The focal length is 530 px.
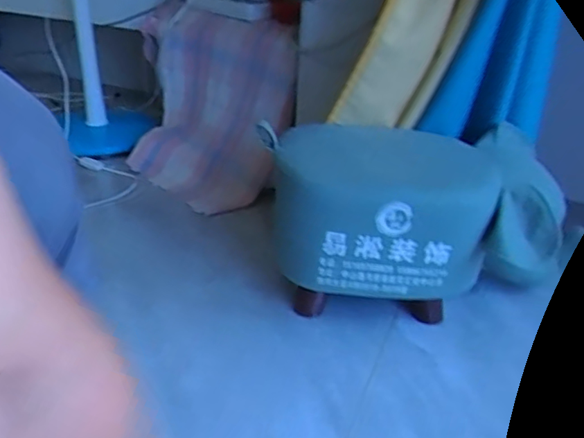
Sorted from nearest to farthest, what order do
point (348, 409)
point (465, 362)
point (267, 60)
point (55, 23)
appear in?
point (348, 409) → point (465, 362) → point (267, 60) → point (55, 23)

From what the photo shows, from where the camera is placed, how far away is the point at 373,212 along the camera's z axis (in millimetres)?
652

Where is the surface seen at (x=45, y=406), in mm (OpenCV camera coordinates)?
(-106, 80, 228)

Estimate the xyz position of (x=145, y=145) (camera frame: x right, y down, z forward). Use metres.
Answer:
(-0.328, -0.163, 1.191)

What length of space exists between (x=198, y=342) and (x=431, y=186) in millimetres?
373

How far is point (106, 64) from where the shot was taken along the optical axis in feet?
4.966

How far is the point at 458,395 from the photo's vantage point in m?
0.663

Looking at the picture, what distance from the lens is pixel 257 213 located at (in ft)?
3.240

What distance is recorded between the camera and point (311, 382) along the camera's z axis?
0.670m

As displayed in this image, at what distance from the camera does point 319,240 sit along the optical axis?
68.6 cm

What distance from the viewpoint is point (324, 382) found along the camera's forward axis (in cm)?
67.2

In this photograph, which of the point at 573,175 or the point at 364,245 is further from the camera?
the point at 573,175

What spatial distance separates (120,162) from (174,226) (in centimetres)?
26.6

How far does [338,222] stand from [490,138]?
1.025ft

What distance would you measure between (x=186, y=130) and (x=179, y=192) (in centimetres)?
15.2

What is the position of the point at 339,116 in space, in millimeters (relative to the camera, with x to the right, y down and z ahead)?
(73, -160, 830)

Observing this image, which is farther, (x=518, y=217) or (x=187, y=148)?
(x=187, y=148)

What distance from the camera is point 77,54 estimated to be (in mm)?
1304

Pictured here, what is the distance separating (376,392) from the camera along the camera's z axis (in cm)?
66.3

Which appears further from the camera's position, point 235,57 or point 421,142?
point 235,57

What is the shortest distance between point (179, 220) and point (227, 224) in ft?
0.383

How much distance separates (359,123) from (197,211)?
1.277 ft

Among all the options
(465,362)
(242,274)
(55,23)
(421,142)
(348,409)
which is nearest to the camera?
(348,409)
